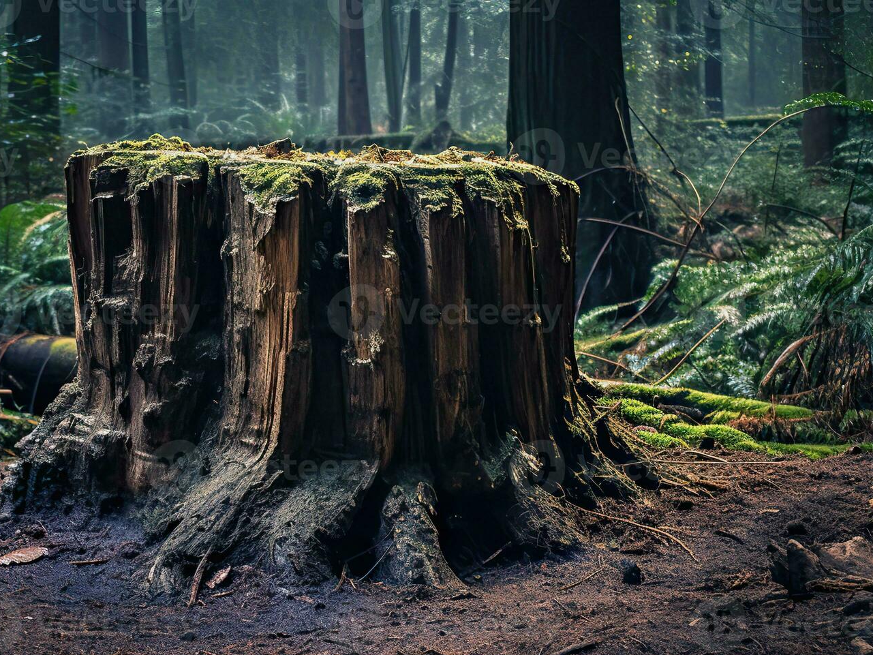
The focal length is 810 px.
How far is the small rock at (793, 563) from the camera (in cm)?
277.7
